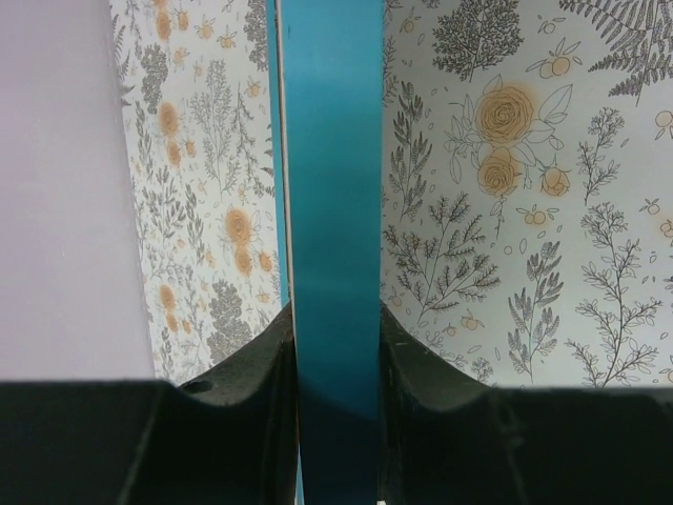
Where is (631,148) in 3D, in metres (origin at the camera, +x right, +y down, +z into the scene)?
(0.174, -0.063, 0.246)

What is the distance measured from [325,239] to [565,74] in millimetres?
245

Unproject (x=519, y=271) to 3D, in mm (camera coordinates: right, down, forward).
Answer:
(130, 13, 302)

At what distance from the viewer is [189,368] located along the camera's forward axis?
0.629 metres

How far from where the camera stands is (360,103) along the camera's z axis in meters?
0.087

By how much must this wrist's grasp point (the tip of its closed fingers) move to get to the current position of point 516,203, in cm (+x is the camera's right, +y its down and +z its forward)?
(12.6, -5.5, 14.3)

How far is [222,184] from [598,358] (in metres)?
0.405

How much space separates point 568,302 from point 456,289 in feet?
0.267

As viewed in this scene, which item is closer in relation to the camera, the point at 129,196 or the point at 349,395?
the point at 349,395

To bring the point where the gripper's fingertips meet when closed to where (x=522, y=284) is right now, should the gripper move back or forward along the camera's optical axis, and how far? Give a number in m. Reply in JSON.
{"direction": "forward", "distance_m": 0.154}

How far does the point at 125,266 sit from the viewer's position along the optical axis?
2.094ft

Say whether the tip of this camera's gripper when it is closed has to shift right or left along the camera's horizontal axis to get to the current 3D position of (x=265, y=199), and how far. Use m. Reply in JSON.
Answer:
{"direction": "left", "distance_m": 0.081}

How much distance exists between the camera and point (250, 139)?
0.436 meters

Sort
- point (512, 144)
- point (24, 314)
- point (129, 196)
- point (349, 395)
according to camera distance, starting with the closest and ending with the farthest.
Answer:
1. point (349, 395)
2. point (512, 144)
3. point (24, 314)
4. point (129, 196)

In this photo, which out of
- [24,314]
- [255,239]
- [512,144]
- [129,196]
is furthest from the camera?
[129,196]

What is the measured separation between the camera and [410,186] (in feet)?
1.109

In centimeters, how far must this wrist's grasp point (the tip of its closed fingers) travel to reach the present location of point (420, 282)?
21.6

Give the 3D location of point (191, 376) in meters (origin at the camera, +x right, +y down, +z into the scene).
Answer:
(-0.232, 0.188, 0.629)

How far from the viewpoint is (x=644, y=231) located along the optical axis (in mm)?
251

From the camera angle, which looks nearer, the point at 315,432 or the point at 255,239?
the point at 315,432

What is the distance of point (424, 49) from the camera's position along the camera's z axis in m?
0.305

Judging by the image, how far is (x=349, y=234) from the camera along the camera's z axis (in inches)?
3.64

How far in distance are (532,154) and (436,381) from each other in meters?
0.250

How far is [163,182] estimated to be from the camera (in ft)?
1.819

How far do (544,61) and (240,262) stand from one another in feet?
1.208

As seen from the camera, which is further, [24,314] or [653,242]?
[24,314]

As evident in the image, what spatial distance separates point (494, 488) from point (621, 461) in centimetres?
1.2
